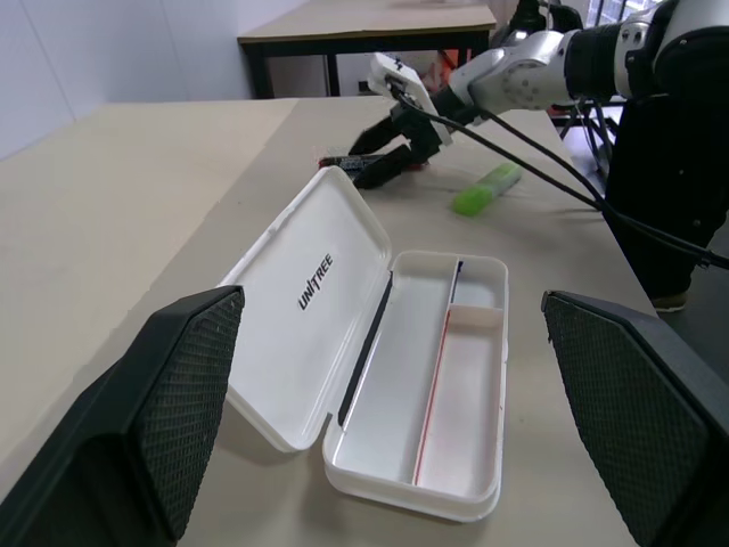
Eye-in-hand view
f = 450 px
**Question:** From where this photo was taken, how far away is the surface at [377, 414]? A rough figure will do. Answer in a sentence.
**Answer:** Looking through the camera, the surface at [377, 414] is about 255 mm away.

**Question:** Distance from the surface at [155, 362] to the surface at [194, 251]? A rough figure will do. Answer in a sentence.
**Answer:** As the crow flies, the surface at [194, 251] to the surface at [155, 362] is 374 mm.

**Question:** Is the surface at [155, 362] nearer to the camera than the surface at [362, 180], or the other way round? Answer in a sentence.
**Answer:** Out of the surface at [362, 180] and the surface at [155, 362], closest to the camera is the surface at [155, 362].

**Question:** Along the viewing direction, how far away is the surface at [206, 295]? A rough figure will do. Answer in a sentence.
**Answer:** Relative to the camera, the surface at [206, 295] sits at a depth of 92 mm.

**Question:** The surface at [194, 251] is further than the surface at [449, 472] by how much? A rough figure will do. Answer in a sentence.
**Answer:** Depth-wise, the surface at [194, 251] exceeds the surface at [449, 472] by 192 mm.

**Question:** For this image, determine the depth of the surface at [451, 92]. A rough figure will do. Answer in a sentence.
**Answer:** Seen from the camera, the surface at [451, 92] lies at a depth of 443 mm.

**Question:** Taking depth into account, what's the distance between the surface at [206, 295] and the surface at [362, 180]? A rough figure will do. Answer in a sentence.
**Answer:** Measured point to point, the surface at [206, 295] and the surface at [362, 180] are 396 mm apart.

